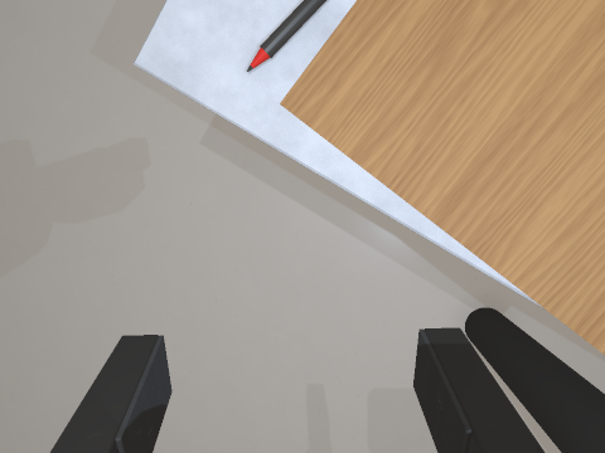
From where this photo was taken, how far away is the marker seen at (285, 30)? (in centimetres)
Answer:
35.9 centimetres
What distance is there between the marker seen at (285, 30) and the spot at (92, 281)? (in centimetres)
Answer:
96.7 centimetres
I want to know how far the spot at (151, 105) is from the camera. (in centimetres)
Answer:
108.2 centimetres
Let me check the distance from the spot at (38, 359) to the spot at (282, 269). (in centimetres)
Answer:
68.7 centimetres
Distance of the spot at (46, 29) from the lens? (in centimetres)
Answer:
110.3 centimetres
Depth of the spot at (204, 448) from the viewer? (in centimetres)
Answer:
111.4 centimetres
